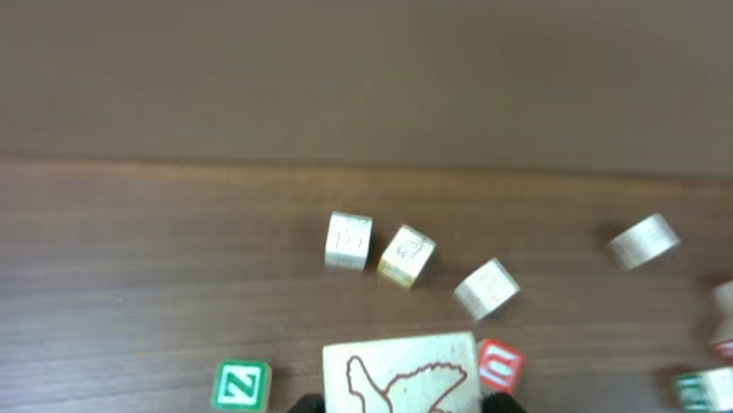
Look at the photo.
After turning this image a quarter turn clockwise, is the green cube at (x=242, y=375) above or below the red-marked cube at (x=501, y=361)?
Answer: Above
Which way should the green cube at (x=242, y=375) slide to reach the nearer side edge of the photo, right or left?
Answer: Left
